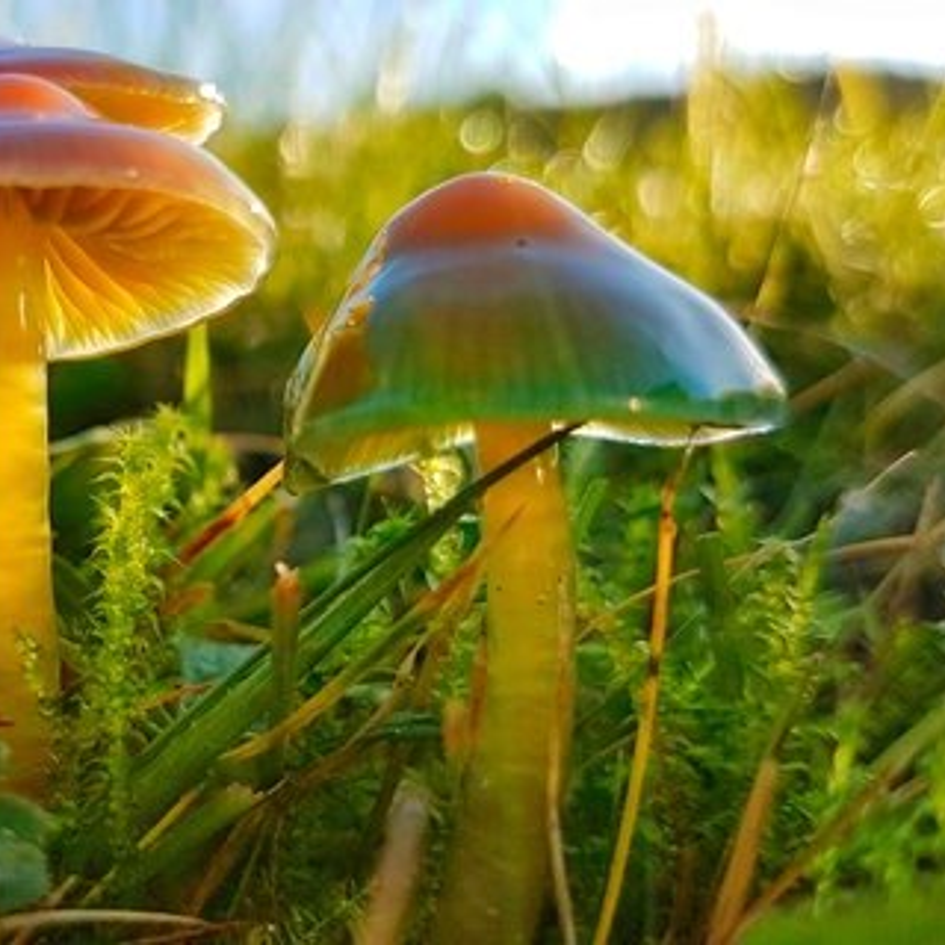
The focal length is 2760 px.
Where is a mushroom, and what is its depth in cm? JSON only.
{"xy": [13, 302], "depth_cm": 14.1}
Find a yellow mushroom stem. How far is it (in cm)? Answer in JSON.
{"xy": [13, 491], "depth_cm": 13.8}
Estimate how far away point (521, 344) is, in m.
0.12
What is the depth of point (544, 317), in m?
0.12
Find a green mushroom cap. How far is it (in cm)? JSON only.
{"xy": [512, 341], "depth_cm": 11.5}
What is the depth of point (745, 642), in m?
0.13
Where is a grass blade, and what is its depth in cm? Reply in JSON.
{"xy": [314, 645], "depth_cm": 13.0}
